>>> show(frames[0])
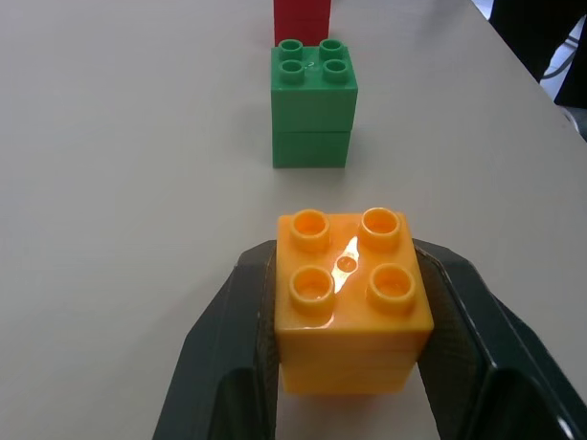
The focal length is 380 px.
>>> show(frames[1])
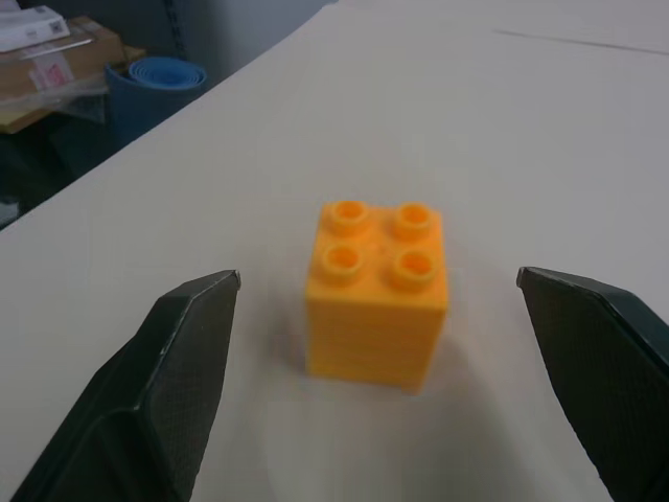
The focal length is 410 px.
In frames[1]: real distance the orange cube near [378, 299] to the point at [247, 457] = 4.7 cm
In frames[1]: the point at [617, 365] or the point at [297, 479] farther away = the point at [297, 479]
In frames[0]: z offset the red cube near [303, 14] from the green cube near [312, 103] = 6.5 cm
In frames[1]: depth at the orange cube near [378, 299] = 8.8 cm
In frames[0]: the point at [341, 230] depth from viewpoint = 9.0 cm
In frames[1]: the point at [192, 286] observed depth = 8.3 cm
